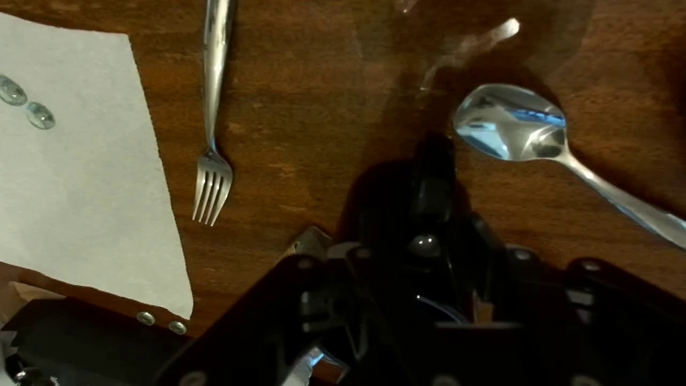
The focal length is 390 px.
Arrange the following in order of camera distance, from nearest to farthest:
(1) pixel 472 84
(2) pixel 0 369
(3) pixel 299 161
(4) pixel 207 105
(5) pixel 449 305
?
(5) pixel 449 305 < (1) pixel 472 84 < (4) pixel 207 105 < (3) pixel 299 161 < (2) pixel 0 369

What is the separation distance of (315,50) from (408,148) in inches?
3.01

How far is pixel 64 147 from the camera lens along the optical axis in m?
0.286

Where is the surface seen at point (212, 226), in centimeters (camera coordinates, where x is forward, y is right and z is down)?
(31.2, -10.6, 2.6)

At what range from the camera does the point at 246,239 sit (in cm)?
31.3

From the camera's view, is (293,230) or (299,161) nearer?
(299,161)

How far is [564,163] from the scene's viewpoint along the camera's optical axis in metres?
0.208

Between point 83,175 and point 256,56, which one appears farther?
point 83,175

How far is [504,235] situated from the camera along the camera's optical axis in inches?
10.07

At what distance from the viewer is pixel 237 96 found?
0.232 meters

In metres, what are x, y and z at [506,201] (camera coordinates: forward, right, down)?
(0.239, 0.097, 0.004)

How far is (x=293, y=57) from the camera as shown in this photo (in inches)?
8.27

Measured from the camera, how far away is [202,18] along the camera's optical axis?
20.6 cm

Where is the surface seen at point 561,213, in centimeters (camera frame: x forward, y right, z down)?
(23.7, 13.0, 1.2)

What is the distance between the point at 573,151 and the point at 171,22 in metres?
0.226

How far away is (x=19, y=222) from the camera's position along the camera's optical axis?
363mm

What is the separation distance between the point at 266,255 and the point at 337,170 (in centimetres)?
11.2

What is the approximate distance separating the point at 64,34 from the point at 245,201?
0.476 ft

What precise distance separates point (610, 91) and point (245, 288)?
30.7 cm

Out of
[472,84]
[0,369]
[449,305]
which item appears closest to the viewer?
[449,305]

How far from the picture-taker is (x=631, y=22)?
170 millimetres

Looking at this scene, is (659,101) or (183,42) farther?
(183,42)

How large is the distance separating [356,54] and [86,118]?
0.191m
